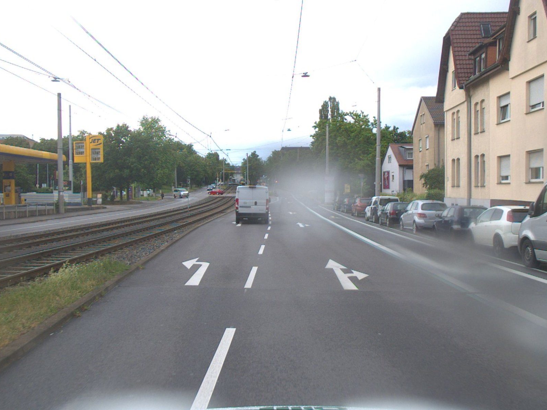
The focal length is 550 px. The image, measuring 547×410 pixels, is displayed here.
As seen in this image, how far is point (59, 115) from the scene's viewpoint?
5211 centimetres

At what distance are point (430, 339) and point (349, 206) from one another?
48622 millimetres

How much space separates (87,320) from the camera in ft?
23.1

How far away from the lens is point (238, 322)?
277 inches

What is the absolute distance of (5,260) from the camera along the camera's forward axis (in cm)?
1451

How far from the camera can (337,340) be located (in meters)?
6.29

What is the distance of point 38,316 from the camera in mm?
6664

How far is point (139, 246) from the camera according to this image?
17.8 metres

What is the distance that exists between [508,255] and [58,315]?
13.4 metres

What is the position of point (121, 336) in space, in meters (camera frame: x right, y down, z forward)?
(-1.70, 1.41, 6.20)

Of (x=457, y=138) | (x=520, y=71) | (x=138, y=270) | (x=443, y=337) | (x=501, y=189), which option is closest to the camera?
(x=443, y=337)

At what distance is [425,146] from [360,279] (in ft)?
160

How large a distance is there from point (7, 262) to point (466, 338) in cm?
1099

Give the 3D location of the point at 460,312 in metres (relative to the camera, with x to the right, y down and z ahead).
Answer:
(2.71, 1.48, 7.99)

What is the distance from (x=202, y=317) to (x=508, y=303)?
4788 millimetres

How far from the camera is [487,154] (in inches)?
1300

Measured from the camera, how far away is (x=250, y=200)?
32.7 metres

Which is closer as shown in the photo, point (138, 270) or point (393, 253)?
point (138, 270)

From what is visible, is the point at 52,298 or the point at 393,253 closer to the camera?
the point at 52,298

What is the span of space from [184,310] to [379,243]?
43.8 feet

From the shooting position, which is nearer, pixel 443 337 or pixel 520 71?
pixel 443 337

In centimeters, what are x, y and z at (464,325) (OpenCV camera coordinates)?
(242, 145, 699)

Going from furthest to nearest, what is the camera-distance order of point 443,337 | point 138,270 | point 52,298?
point 138,270 > point 52,298 > point 443,337
